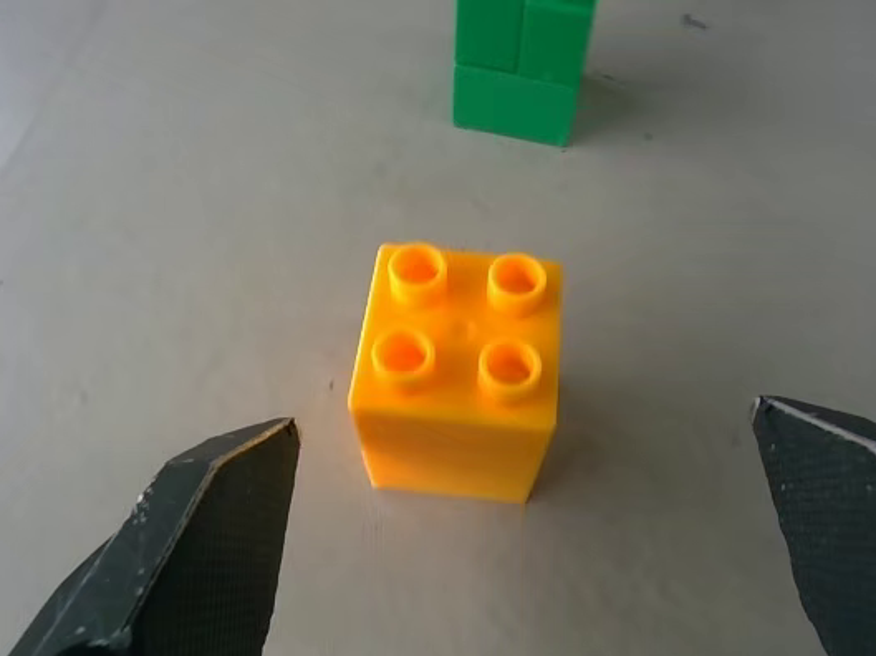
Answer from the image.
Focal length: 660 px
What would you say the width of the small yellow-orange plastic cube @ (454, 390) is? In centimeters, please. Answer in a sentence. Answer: To fit around the small yellow-orange plastic cube @ (454, 390), the fingers should spread 3.0 cm.
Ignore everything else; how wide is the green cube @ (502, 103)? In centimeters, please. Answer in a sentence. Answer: The true width of the green cube @ (502, 103) is 1.6 cm.
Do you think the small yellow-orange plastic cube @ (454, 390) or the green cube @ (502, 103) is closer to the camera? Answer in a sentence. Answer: Out of the small yellow-orange plastic cube @ (454, 390) and the green cube @ (502, 103), closest to the camera is the small yellow-orange plastic cube.
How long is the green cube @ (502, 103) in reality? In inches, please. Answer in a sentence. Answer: The physical length of the green cube @ (502, 103) comes to roughly 1.2 in.
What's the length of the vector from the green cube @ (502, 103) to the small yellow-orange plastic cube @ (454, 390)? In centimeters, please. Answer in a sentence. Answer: A string stretched from the green cube @ (502, 103) to the small yellow-orange plastic cube @ (454, 390) would measure 10.0 cm.
